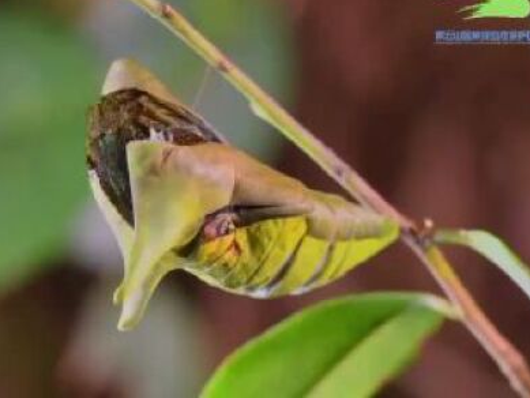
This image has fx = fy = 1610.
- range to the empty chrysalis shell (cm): 17.6
